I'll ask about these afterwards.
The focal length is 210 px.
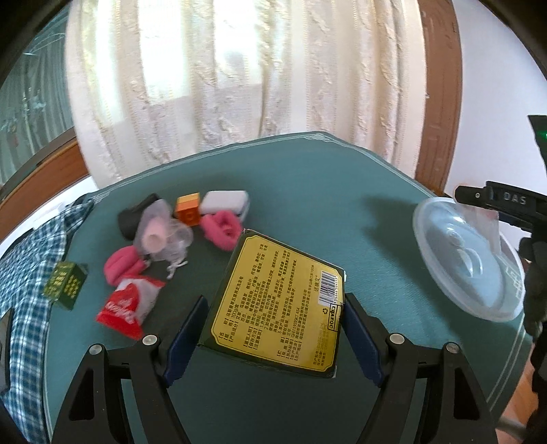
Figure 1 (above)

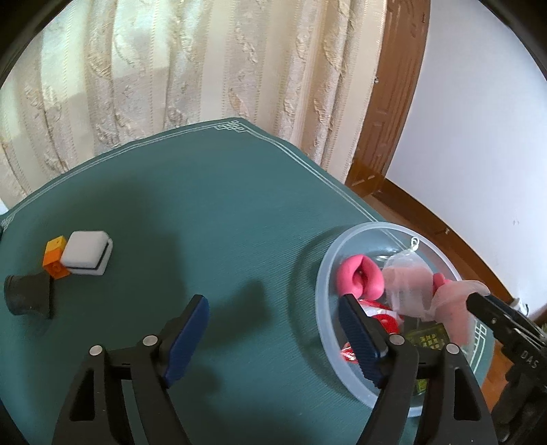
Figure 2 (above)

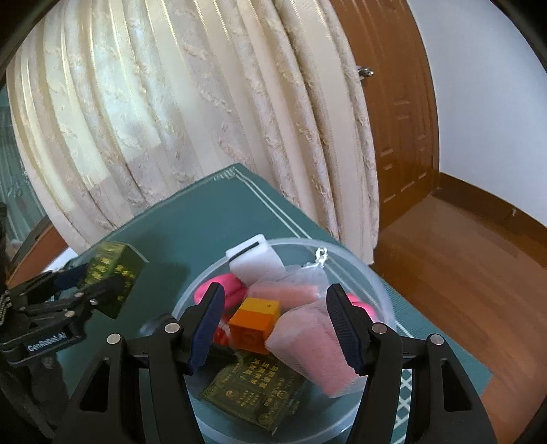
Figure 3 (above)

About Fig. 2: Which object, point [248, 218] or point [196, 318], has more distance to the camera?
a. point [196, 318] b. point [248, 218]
b
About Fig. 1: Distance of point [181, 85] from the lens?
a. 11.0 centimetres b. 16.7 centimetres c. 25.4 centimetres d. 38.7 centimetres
d
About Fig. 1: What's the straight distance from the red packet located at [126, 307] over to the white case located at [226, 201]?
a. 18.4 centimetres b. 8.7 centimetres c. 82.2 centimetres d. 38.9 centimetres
a
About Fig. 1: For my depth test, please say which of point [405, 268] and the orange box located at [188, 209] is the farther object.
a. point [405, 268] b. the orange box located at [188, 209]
b
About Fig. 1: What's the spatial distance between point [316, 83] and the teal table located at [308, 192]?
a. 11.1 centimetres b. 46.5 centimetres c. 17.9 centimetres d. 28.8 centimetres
b
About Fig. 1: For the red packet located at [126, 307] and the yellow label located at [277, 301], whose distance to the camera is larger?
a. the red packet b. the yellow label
a
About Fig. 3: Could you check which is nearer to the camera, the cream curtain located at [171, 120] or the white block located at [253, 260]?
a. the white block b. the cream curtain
a
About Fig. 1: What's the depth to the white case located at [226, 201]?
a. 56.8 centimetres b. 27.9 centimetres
b
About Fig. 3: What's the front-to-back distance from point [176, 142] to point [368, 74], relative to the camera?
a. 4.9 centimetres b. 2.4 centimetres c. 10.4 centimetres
c
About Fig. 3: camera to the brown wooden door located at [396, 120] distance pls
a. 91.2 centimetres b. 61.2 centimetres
a
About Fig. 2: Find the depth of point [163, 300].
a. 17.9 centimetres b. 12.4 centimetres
a
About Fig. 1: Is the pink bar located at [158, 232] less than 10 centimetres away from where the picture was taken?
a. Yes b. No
b
